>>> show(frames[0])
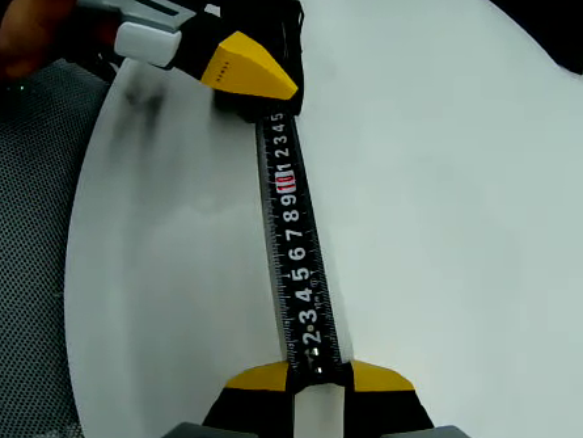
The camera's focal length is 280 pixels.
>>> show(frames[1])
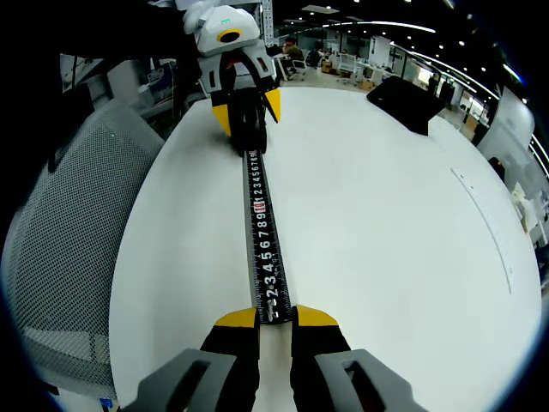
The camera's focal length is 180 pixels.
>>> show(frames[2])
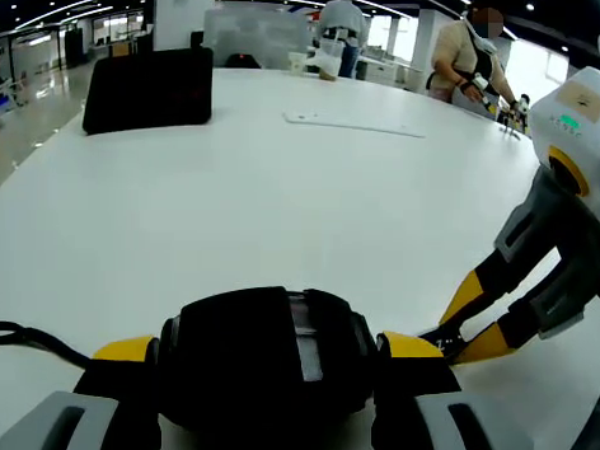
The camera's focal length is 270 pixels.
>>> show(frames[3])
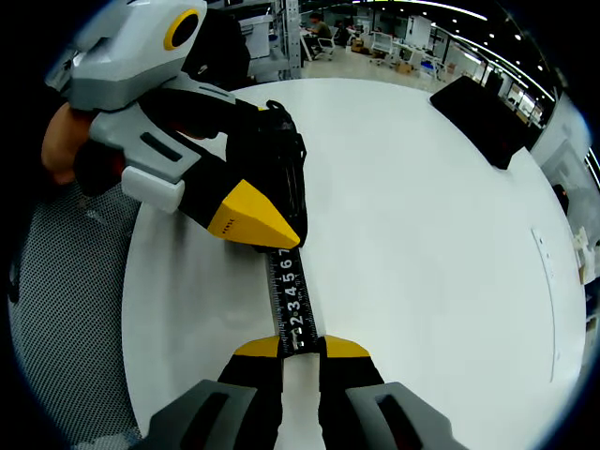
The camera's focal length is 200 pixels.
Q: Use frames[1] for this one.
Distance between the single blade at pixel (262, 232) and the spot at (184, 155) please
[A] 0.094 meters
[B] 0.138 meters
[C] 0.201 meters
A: C
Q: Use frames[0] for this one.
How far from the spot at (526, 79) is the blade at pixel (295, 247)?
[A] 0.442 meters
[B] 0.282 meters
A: B
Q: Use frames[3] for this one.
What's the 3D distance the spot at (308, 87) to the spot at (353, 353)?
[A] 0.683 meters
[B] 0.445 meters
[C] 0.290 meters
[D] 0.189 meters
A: B
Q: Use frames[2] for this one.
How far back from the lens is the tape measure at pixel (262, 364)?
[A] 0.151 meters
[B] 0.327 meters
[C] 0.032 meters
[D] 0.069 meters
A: D
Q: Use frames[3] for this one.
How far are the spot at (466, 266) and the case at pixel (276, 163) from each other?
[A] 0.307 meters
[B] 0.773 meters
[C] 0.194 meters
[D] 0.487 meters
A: C
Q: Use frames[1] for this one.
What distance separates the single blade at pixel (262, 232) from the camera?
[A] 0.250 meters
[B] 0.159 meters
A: B
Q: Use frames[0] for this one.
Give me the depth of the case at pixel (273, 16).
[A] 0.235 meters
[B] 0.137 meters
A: B
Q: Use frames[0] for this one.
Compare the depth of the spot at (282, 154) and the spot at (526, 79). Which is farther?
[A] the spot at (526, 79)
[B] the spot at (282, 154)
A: A
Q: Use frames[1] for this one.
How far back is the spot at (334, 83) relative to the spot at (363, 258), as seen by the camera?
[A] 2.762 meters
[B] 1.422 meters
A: A
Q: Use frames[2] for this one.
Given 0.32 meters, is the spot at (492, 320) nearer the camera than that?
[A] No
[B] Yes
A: B
